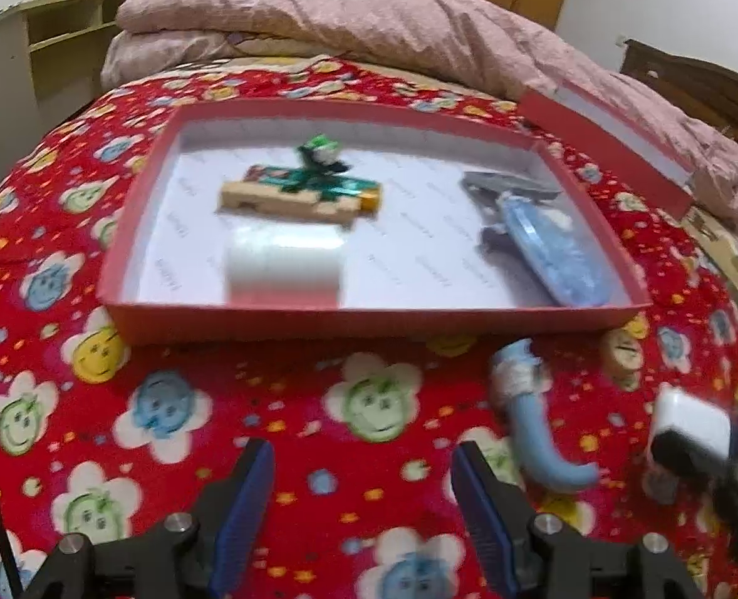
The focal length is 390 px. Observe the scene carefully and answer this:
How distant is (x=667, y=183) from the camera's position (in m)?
0.368

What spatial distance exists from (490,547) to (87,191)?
27.9 cm

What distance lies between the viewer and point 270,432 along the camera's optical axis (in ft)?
0.444

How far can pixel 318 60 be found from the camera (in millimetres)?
464

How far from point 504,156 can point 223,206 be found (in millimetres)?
220

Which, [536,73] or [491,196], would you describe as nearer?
[491,196]

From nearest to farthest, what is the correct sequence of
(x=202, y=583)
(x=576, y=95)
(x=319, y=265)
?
(x=202, y=583) < (x=319, y=265) < (x=576, y=95)

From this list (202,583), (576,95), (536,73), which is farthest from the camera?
(536,73)

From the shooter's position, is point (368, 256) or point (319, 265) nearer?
point (319, 265)

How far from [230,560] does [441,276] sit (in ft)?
0.537

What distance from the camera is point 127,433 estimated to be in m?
0.121

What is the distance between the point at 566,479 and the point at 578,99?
2.088 ft

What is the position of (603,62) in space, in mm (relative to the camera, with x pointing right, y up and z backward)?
(1540, 1635, -1836)

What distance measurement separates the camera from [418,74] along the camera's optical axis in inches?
26.07

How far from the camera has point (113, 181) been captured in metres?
0.201

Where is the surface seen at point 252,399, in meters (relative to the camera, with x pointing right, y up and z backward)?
(-0.046, -0.038, -0.142)

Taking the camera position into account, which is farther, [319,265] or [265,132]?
[265,132]

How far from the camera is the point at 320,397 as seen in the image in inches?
5.82

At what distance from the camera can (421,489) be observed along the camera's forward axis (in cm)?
13.3

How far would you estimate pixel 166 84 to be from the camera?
0.386 meters

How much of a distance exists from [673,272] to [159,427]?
14.22 inches

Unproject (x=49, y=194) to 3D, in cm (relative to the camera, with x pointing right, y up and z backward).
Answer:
(-21.5, 8.2, -18.8)

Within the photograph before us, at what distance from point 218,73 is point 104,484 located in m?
0.514
